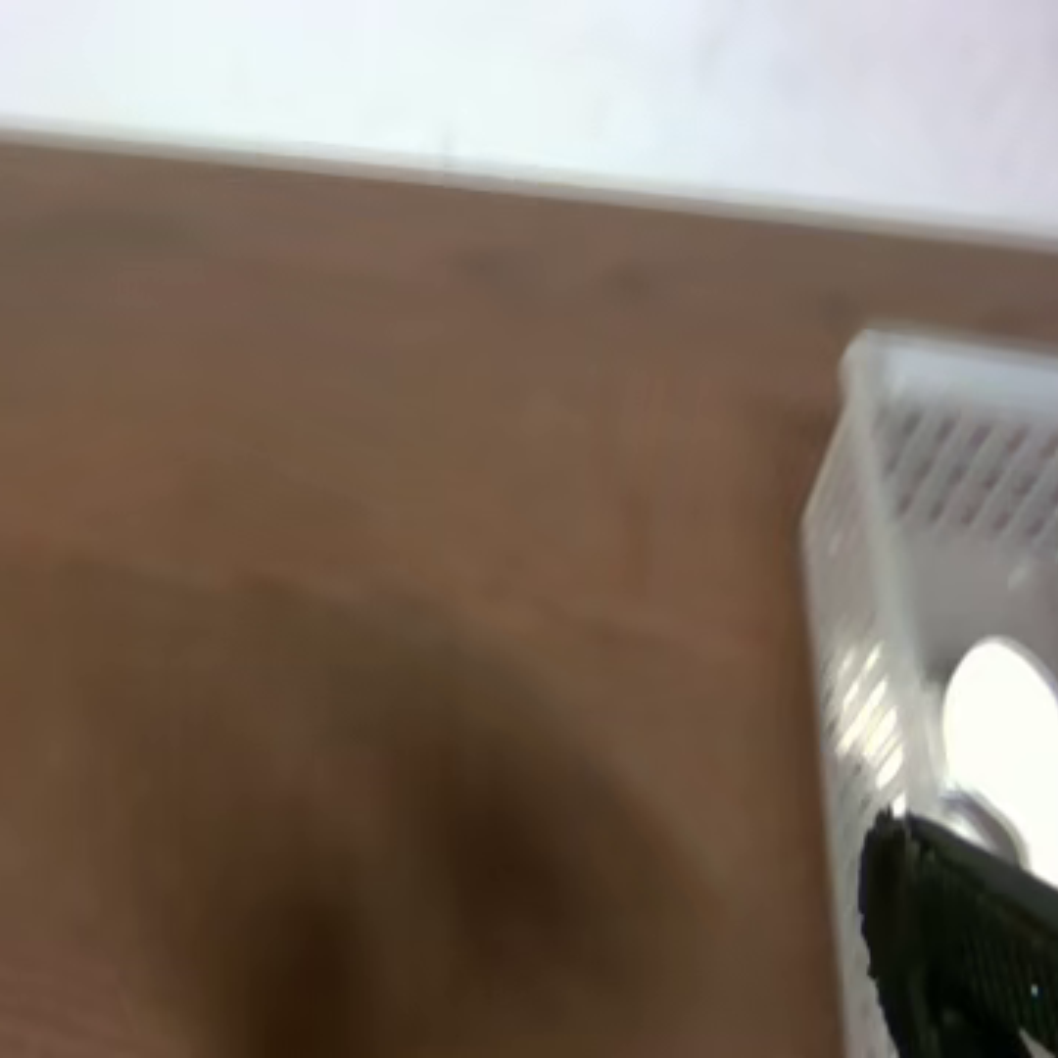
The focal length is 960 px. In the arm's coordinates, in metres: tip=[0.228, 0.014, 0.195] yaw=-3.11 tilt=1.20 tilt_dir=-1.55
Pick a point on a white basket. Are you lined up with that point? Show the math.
White basket: at (1038, 504)
Spot straight below the gripper: below the picture
Gap right in the picture ≈ 0.266 m
Gap up in the picture ≈ 0.230 m
Picture right, in the arm's axes = (cos(yaw), sin(yaw)) = (cos(-3.11), sin(-3.11)) = (-1.000, -0.032)
Picture up, in the arm's axes = (-sin(yaw), cos(yaw)) = (0.032, -1.000)
Move = gap right * picture right + gap up * picture up = 0.266 * (-1.000, -0.032) + 0.230 * (0.032, -1.000) = (-0.259, -0.239) m
New position = tip + move = (0.228, 0.014) + (-0.259, -0.239) = (-0.031, -0.225) m
Length of the move = sqrt((-0.259)^2 + (-0.239)^2) = 0.352 m
Lined up (within 0.02 m)? 0.352 >= 0.02, so no
